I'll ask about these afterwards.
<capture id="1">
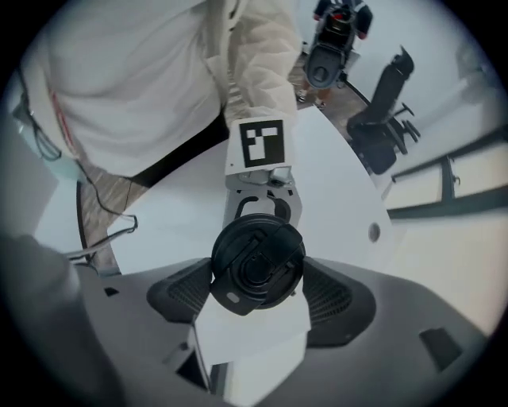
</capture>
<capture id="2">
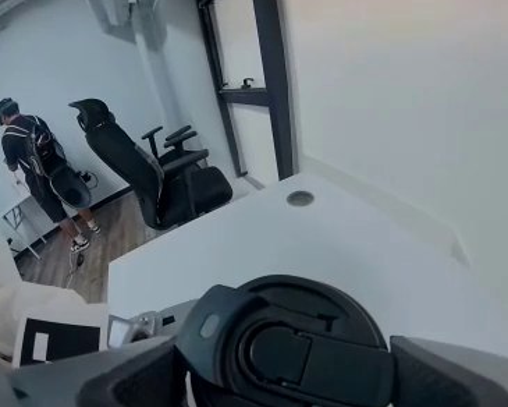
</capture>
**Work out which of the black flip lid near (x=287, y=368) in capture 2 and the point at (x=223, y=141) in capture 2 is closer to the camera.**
The black flip lid near (x=287, y=368) in capture 2 is closest.

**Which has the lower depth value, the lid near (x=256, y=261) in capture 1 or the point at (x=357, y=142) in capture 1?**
Pretty sure it's the lid near (x=256, y=261) in capture 1.

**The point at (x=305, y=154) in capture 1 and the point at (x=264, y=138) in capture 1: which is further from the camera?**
The point at (x=305, y=154) in capture 1 is the more distant one.

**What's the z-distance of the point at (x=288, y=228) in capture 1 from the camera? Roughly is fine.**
It's 10 cm away.

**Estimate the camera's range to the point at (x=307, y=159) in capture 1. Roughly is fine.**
Its depth is about 33 cm.

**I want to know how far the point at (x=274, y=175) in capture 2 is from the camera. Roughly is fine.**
Roughly 169 cm from the viewpoint.

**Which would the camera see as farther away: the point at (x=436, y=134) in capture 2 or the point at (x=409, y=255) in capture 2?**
The point at (x=436, y=134) in capture 2 is the farther one.

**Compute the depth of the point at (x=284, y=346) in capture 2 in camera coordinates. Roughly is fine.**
8 cm.

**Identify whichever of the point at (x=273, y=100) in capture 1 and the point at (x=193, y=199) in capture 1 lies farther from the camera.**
The point at (x=193, y=199) in capture 1 is the farther one.

